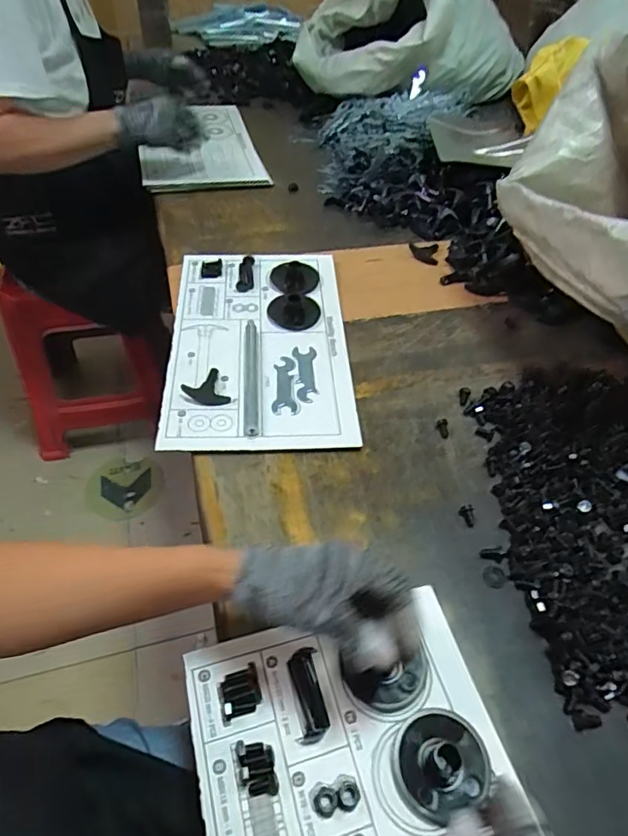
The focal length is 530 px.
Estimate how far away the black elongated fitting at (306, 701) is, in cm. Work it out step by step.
Edge pixels: (299, 649), (317, 742)
Physical span ≈ 7.5 cm
Span in the image = √((317 - 299)² + (742 - 649)²) = 95 px
Depth = focal length × physical span / span in the image = 530 × 7.5 / 95 = 41.8 cm
